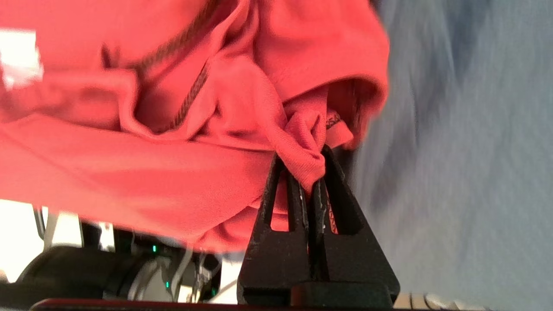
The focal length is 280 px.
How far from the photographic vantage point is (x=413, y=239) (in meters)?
0.170

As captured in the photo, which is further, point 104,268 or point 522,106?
point 104,268

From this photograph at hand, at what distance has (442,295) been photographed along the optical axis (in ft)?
0.670

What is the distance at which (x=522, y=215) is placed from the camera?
6.37 inches

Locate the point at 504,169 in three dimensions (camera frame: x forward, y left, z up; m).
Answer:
(0.151, -0.124, -0.008)

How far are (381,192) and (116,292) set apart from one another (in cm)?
41.3

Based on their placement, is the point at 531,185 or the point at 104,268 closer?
the point at 531,185

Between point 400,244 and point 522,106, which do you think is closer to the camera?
point 522,106

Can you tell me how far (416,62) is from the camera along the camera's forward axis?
134mm

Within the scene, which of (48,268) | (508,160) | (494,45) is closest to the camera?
(494,45)

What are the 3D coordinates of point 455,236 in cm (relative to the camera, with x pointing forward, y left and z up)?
(16.9, -10.9, -5.0)

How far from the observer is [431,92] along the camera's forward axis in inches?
5.30

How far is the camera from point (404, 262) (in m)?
0.184

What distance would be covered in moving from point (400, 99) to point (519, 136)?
6.6cm

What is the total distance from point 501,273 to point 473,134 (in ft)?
0.374

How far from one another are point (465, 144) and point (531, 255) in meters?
0.101

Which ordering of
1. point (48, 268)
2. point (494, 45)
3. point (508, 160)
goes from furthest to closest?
point (48, 268)
point (508, 160)
point (494, 45)

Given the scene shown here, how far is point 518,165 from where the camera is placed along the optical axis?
5.89 inches

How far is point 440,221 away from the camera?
0.529 feet

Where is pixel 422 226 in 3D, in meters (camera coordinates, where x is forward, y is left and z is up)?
(0.164, -0.086, -0.042)

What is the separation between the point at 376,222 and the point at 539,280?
0.120 metres

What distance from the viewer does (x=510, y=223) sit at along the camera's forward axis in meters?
0.165

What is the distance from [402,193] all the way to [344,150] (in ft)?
0.133
